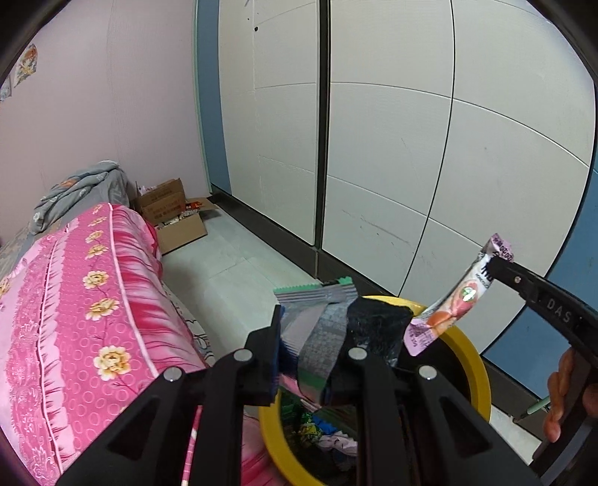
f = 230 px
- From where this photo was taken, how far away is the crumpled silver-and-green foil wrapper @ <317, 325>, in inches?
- Roughly 3.9 inches
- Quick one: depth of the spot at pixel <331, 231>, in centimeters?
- Roughly 84.9 centimeters
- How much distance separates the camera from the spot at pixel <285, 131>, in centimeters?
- Roughly 77.9 centimeters
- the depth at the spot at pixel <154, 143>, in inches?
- Roughly 46.3 inches
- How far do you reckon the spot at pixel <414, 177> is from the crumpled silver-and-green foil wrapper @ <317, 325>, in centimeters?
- Roughly 55.0 centimeters
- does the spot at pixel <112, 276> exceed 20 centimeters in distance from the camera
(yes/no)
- Yes
